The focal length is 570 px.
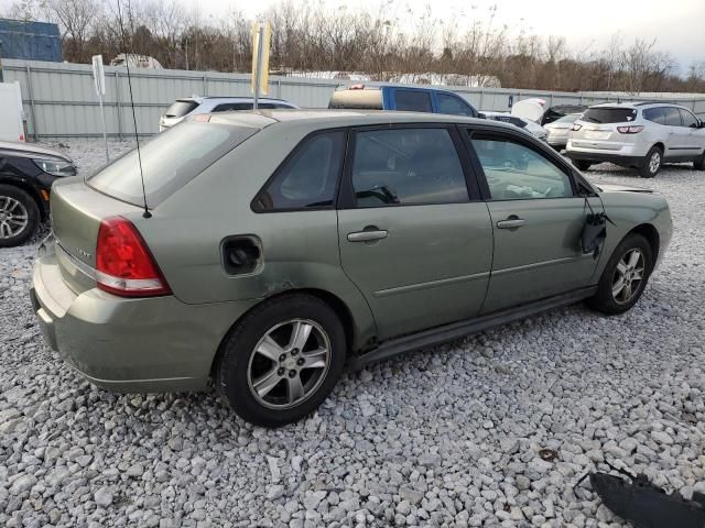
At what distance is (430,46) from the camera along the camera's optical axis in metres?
32.0

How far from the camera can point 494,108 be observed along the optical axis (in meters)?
25.4

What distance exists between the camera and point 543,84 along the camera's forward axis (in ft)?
119

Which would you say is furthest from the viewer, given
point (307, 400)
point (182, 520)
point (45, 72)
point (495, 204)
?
point (45, 72)

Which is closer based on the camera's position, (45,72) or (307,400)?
(307,400)

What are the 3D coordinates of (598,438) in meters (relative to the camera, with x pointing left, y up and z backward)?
(-1.28, -0.91, -2.96)

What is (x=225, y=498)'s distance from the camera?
244 centimetres

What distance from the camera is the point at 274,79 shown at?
809 inches

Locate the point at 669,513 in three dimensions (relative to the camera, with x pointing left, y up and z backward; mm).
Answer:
(-1241, -977, -2227)

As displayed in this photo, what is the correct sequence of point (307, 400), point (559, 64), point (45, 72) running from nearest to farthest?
point (307, 400) < point (45, 72) < point (559, 64)

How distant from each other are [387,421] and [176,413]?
1.11 m

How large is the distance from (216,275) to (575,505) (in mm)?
1870

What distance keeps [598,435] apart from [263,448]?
1738mm

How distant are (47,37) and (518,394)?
80.1 ft

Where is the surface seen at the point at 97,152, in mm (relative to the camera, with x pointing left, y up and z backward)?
(6937, 3041, -15461)

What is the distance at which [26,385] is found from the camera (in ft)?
10.6

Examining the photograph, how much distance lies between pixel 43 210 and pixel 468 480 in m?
5.38

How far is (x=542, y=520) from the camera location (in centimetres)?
239

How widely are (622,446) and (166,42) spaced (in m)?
30.0

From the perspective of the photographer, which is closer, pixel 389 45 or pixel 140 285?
pixel 140 285

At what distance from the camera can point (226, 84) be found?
20.1 meters

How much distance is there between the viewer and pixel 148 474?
2.55 meters

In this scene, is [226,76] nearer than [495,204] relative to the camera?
No
